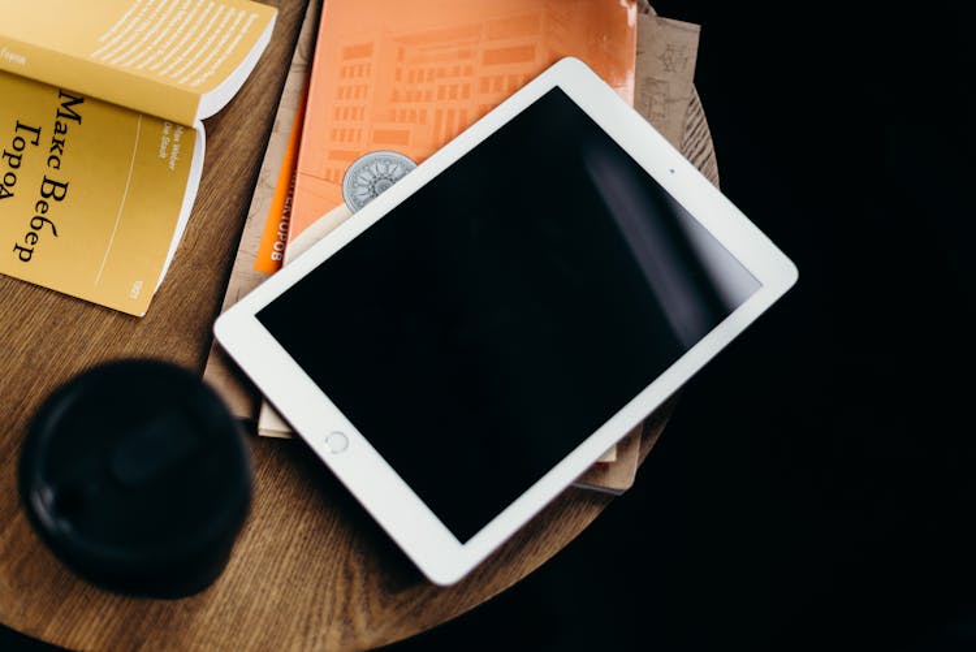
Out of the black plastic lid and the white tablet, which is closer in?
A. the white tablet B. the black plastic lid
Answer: B. the black plastic lid
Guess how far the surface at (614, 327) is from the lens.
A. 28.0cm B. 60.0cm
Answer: B. 60.0cm
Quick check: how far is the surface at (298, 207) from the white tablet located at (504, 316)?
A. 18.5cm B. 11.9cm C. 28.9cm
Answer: B. 11.9cm
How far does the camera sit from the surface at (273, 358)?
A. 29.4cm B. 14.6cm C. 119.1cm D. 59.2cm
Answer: D. 59.2cm
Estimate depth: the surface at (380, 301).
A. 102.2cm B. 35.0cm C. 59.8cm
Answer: C. 59.8cm
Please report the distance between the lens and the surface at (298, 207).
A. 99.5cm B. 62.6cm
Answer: B. 62.6cm
